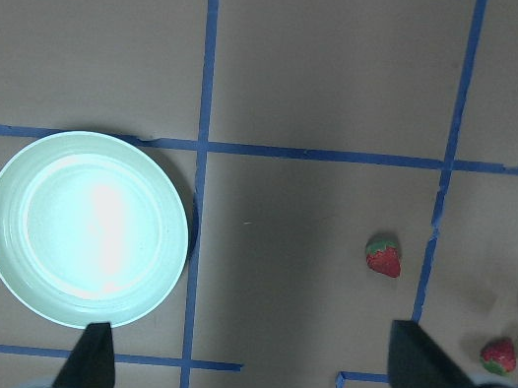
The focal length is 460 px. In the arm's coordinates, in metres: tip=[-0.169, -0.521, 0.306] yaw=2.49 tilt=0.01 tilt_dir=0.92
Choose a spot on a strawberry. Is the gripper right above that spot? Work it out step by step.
Strawberry: at (498, 353)
Going straight down, the gripper lands at: (235, 197)
Error right in the image ≈ 0.271 m
Error up in the image ≈ -0.168 m
Image right, in the arm's axes = (cos(yaw), sin(yaw)) = (cos(2.49), sin(2.49)) = (-0.795, 0.606)
Image up, in the arm's axes = (-sin(yaw), cos(yaw)) = (-0.606, -0.795)
Move = error right * image right + error up * image up = 0.271 * (-0.795, 0.606) + (-0.168) * (-0.606, -0.795) = (-0.114, 0.298) m
Target = tip + move = (-0.169, -0.521) + (-0.114, 0.298) = (-0.283, -0.223) m
Length of the move = sqrt((-0.114)^2 + 0.298^2) = 0.319 m
Lined up (within 0.02 m)? 0.319 >= 0.02, so no
